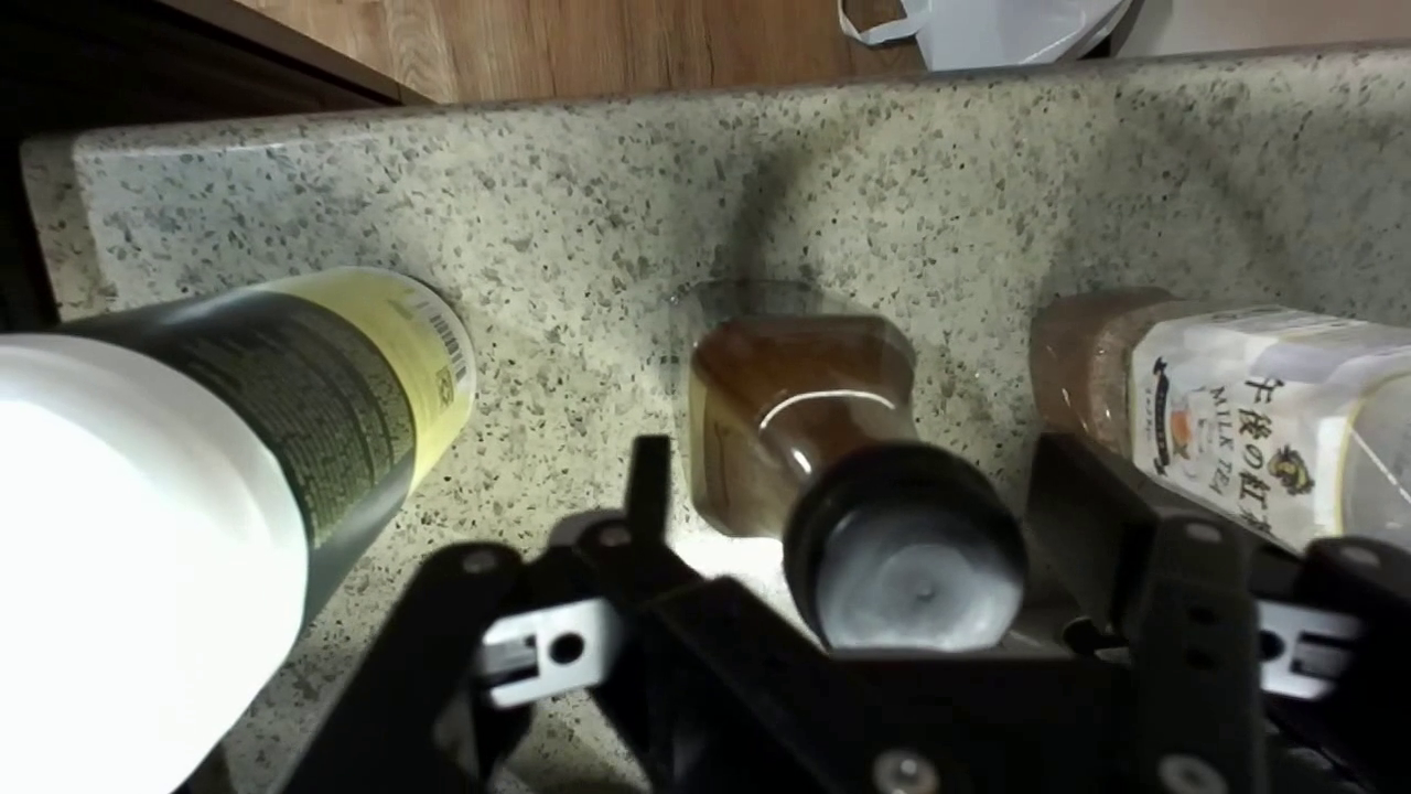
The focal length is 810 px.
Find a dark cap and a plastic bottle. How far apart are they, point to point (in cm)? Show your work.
Dark cap: at (904, 542), depth: about 13.5 cm
Plastic bottle: at (233, 422), depth: about 14.6 cm
Gap in the image plane: about 12.0 cm
Depth gap = 14.6 - 13.5 = 1.1 cm
Distance = sqrt(gap in the image plane^2 + depth gap^2) = sqrt(12.0^2 + 1.1^2) = 12.1 cm
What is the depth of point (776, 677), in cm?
8.5
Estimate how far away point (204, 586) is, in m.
0.133
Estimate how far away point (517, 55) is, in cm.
109.6
